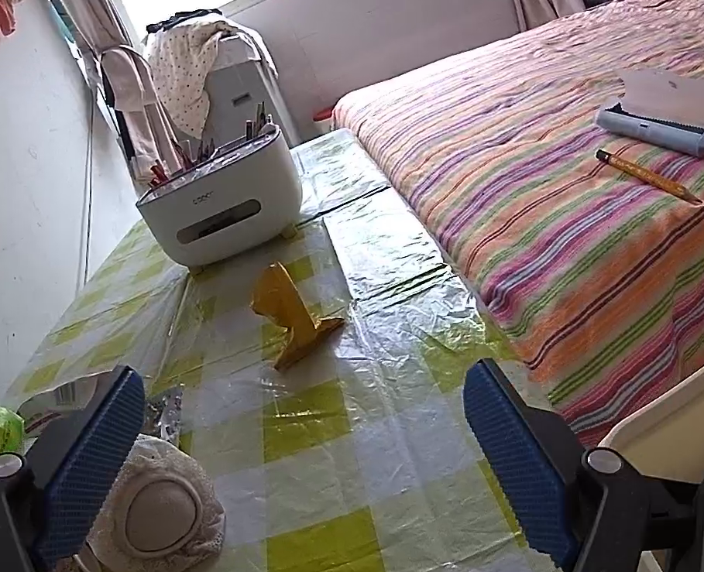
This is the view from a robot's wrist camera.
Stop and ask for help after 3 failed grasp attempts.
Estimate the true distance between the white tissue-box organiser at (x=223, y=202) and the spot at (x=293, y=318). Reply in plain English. A straight line from the white tissue-box organiser at (x=223, y=202) to the spot at (x=293, y=318) would be 25.1 cm long.
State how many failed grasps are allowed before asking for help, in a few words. 3 failed attempts
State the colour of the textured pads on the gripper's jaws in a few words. dark blue
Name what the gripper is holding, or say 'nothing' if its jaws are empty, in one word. nothing
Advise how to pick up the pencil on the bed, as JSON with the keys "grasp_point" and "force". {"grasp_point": "middle of the shaft, jaws closing across its width", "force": "light"}
